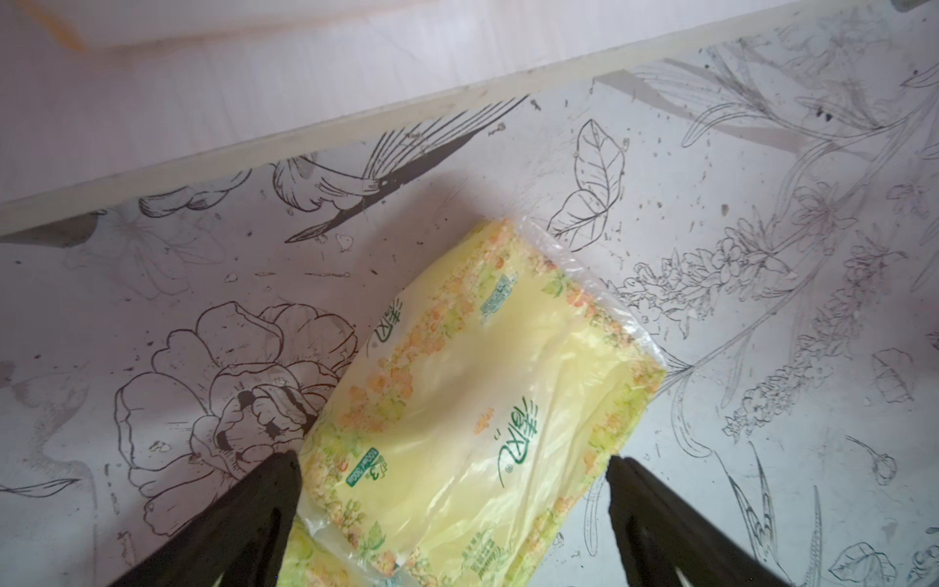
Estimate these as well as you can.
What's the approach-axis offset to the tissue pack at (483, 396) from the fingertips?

0.029 metres

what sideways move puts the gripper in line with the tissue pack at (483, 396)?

right: 0.011 metres

